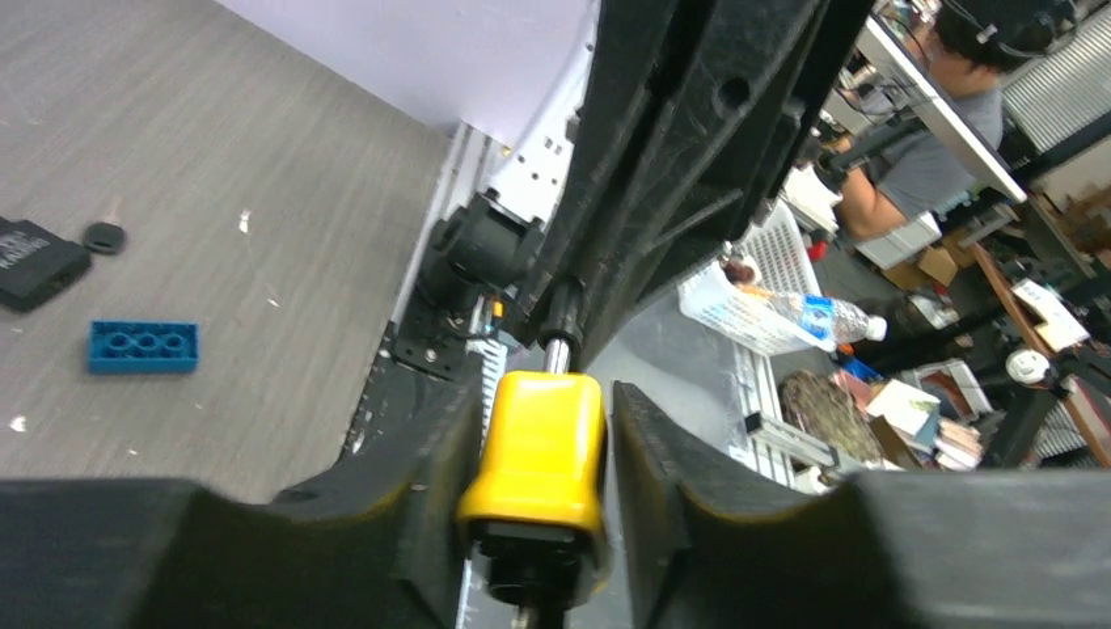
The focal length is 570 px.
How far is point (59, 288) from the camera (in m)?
0.398
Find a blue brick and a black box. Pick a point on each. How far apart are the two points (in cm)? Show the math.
Blue brick: pixel (144, 346), depth ≈ 40.7 cm
Black box: pixel (33, 260), depth ≈ 38.3 cm
Difference across the image ≈ 8.5 cm
Depth difference = 40.7 − 38.3 = 2.4 cm
Straight-line distance = √(difference across the image² + depth difference²) = √(8.5² + 2.4²) = 8.8 cm
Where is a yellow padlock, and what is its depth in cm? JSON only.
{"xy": [537, 452], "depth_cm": 11.0}
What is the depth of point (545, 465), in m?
0.109
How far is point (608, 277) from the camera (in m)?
0.149
